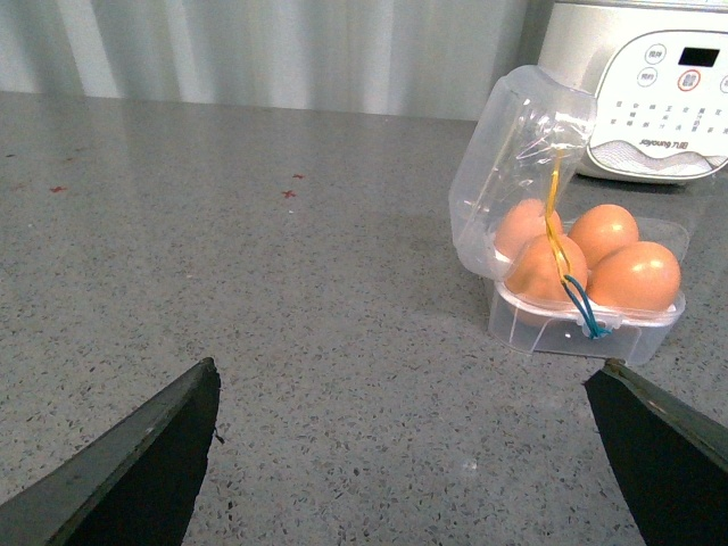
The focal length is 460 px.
[request] I need to line up with the egg at x=638, y=278. How far sideways in m?
[reply] right: 0.135
[request] If we only count the gripper's forward direction, how far is the egg at x=638, y=278 from the fingertips in m?
[reply] 0.126
